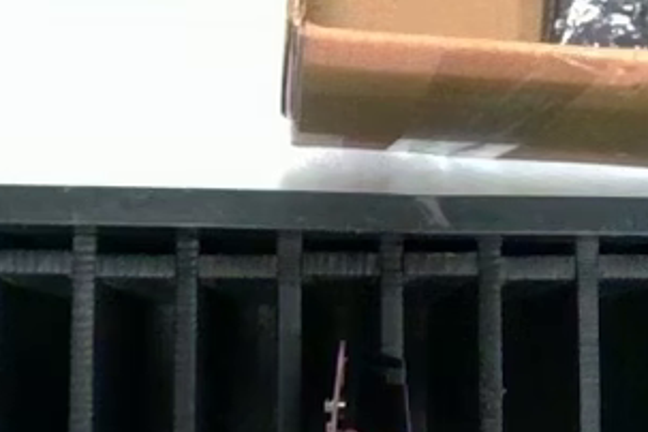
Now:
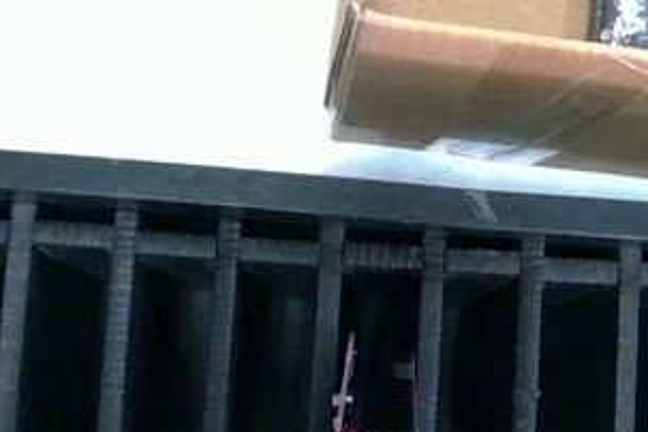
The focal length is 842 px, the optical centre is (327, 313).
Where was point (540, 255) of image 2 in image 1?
[497, 255]
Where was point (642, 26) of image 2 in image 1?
[596, 14]
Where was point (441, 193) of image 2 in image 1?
[392, 201]
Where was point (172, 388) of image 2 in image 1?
[146, 404]
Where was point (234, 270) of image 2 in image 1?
[194, 288]
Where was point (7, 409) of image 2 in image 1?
out of view
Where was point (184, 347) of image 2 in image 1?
[157, 362]
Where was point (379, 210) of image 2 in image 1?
[333, 221]
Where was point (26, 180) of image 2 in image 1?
out of view
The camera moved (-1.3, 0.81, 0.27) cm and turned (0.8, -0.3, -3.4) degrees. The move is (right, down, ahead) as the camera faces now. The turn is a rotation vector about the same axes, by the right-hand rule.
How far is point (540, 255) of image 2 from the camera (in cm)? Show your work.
In image 1: (497, 255)
Lens distortion: small
With the camera's turn undone = (497, 255) rotated by (-0.8, 0.3, 3.4) degrees = (504, 277)
Shift in x = 504 − 540 = -36 px
Pixels from centre = 504 − 327 = 177 px
Depth = (focal length × move right − pixels from centre × move ahead) / shift = (842 × (-1.3) − 177 × 0.27) / (-36) = (-1094.6 − 47.79) / (-36) = -1142.39 / (-36) = 31.7 cm
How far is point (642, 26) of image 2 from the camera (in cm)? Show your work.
In image 1: (596, 14)
Lens distortion: small
With the camera's turn undone = (596, 14) rotated by (-0.8, 0.3, 3.4) degrees = (616, 43)
Shift in x = 616 − 642 = -26 px
Pixels from centre = 616 − 327 = 289 px
Depth = (focal length × move right − pixels from centre × move ahead) / shift = (842 × (-1.3) − 289 × 0.27) / (-26) = (-1094.6 − 78.03) / (-26) = -1172.63 / (-26) = 45.1 cm
